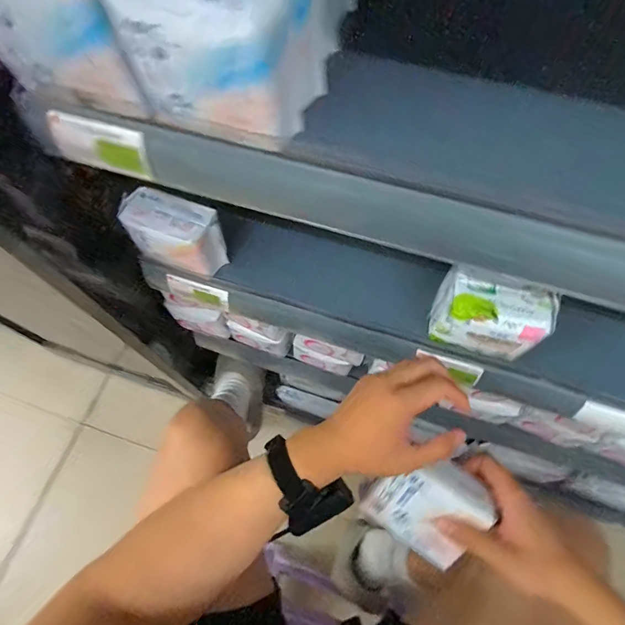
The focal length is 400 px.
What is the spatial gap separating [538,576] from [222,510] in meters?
0.288

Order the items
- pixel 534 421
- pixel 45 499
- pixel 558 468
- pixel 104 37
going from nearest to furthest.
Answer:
pixel 104 37, pixel 534 421, pixel 558 468, pixel 45 499

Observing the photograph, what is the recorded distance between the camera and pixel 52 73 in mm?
267

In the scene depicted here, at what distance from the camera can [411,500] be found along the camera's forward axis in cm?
39.1

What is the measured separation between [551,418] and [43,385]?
3.998 feet

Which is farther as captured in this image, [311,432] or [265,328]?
[265,328]

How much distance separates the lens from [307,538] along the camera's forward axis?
35.30 inches

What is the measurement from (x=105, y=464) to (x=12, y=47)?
3.577 feet

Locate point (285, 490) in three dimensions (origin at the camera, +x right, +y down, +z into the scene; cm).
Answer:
(-2.5, 16.5, 36.7)

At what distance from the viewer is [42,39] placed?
246 millimetres

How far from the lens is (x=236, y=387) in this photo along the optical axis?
0.862m

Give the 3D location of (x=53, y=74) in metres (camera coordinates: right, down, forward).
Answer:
(-0.175, -0.161, 0.268)

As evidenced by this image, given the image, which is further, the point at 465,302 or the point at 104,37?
the point at 465,302

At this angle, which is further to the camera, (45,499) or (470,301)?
(45,499)

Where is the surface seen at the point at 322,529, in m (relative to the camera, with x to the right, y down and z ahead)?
(0.022, 0.496, 0.906)

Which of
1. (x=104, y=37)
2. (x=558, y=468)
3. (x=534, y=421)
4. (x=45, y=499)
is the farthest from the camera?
(x=45, y=499)

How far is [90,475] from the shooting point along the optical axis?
3.508ft

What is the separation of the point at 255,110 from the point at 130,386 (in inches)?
43.82

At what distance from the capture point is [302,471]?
0.370m

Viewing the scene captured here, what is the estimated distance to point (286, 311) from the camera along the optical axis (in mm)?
531

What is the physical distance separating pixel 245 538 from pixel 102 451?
2.996 ft

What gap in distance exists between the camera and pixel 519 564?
1.175 feet

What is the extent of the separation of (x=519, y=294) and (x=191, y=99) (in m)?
0.357
